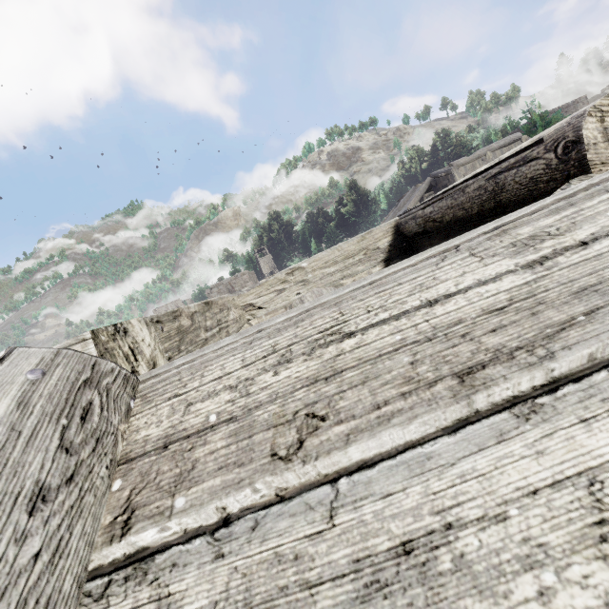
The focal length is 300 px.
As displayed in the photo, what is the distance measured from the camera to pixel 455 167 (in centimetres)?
1820

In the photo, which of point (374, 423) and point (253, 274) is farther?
point (253, 274)

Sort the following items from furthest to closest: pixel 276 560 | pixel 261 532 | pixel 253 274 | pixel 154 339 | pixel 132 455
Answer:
pixel 253 274 → pixel 154 339 → pixel 132 455 → pixel 261 532 → pixel 276 560

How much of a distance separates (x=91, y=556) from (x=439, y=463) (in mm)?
790

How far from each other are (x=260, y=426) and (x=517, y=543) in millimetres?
550

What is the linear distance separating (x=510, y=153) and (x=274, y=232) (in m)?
77.2

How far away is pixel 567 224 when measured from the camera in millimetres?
964

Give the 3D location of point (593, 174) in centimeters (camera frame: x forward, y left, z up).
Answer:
(117, -111, 50)

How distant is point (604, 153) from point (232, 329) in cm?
266

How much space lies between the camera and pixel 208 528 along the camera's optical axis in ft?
2.11

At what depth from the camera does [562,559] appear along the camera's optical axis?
0.44 m

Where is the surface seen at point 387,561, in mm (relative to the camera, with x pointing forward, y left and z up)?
(504, -138, -426)

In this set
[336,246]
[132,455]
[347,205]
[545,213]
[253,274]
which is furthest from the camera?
[347,205]

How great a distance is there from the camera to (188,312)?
2.05m

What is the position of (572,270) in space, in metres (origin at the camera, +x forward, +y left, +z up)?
(0.82, -0.72, 0.09)

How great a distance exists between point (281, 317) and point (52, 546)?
0.80 m

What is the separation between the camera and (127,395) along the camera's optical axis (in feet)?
3.35

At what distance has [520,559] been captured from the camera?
0.45 metres

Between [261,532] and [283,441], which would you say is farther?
[283,441]

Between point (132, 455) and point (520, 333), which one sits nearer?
point (520, 333)

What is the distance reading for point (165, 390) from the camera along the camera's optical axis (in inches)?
40.8

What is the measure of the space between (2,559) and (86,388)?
1.41 ft

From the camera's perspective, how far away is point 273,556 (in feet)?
1.86
